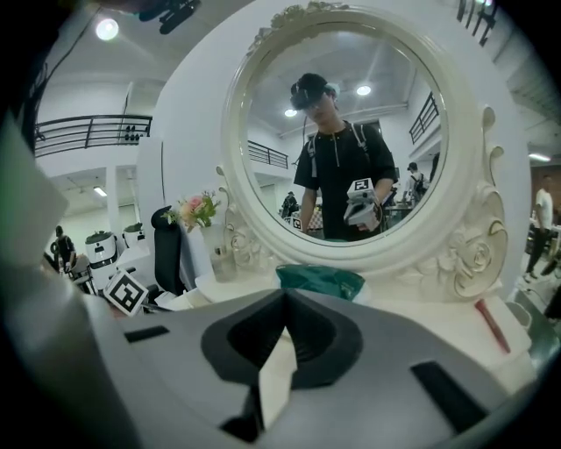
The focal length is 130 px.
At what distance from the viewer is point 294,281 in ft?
0.65

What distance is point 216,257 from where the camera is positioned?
13.06 inches

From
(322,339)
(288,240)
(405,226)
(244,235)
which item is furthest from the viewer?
(244,235)

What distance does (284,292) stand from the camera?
0.324 feet

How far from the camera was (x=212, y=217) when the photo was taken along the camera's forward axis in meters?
0.41

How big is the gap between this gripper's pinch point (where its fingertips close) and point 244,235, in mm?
256

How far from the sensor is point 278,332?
0.293 feet

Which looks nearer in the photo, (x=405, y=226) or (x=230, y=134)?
(x=405, y=226)

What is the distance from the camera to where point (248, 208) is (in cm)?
30.8

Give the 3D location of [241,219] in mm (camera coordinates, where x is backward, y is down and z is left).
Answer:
(-348, -10, 114)

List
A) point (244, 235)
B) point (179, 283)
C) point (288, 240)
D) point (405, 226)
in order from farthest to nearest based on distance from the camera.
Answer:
point (179, 283)
point (244, 235)
point (288, 240)
point (405, 226)

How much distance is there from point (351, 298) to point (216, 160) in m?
0.48

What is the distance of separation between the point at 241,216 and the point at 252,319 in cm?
29.6

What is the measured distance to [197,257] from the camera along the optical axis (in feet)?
2.40

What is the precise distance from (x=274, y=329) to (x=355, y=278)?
0.15 metres

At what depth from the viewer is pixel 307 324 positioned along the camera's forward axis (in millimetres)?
74

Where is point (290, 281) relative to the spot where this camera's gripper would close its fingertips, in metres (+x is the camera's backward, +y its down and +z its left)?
(-0.097, 0.042, -0.018)

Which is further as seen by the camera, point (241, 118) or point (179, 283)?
point (179, 283)

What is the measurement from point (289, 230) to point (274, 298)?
0.21 m

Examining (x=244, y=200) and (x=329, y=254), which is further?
(x=244, y=200)

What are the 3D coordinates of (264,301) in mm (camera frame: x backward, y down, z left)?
(-83, 54, 13)

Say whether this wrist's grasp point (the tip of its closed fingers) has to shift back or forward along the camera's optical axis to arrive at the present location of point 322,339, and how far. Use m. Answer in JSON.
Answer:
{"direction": "back", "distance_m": 0.047}

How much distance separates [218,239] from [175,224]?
23.86 inches

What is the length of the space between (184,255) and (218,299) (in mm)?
834

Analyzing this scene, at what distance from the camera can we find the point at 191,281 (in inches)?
35.35

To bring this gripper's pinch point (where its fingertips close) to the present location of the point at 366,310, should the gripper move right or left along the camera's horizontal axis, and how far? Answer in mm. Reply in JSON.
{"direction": "right", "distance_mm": 56}

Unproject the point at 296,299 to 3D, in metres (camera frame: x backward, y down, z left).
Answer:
(-0.088, 0.055, -0.010)
